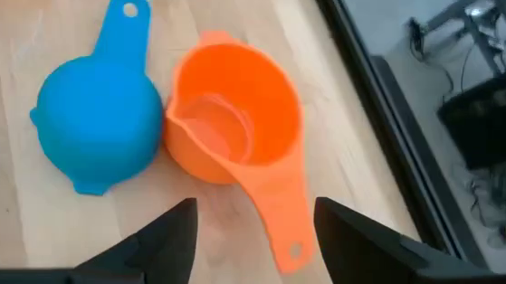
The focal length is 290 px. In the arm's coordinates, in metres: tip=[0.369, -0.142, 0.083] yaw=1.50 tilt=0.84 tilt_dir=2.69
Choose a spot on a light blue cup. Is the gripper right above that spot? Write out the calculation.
Light blue cup: pixel (100, 122)
Where the gripper would land: (189, 241)
Offset right in the picture ≈ -0.061 m
Offset up in the picture ≈ 0.051 m
Picture right, in the arm's axes = (cos(yaw), sin(yaw)) = (cos(1.50), sin(1.50)) = (0.071, 0.997)
Picture up, in the arm's axes = (-sin(yaw), cos(yaw)) = (-0.997, 0.071)
Move = offset right × picture right + offset up × picture up = -0.061 × (0.071, 0.997) + 0.051 × (-0.997, 0.071) = (-0.055, -0.057) m
New position = tip + move = (0.369, -0.142) + (-0.055, -0.057) = (0.314, -0.199) m
Distance to move = √((-0.055)² + (-0.057)²) = 0.079 m
Lined up (within 0.02 m)? 0.079 ≥ 0.02, so no
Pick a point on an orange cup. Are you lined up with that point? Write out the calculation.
Orange cup: pixel (234, 122)
Where the gripper would land: (189, 241)
Offset right in the picture ≈ 0.028 m
Offset up in the picture ≈ 0.086 m
Picture right, in the arm's axes = (cos(yaw), sin(yaw)) = (cos(1.50), sin(1.50)) = (0.071, 0.997)
Picture up, in the arm's axes = (-sin(yaw), cos(yaw)) = (-0.997, 0.071)
Move = offset right × picture right + offset up × picture up = 0.028 × (0.071, 0.997) + 0.086 × (-0.997, 0.071) = (-0.084, 0.034) m
New position = tip + move = (0.369, -0.142) + (-0.084, 0.034) = (0.285, -0.108) m
Distance to move = √((-0.084)² + 0.034²) = 0.091 m
Lined up (within 0.02 m)? 0.091 ≥ 0.02, so no
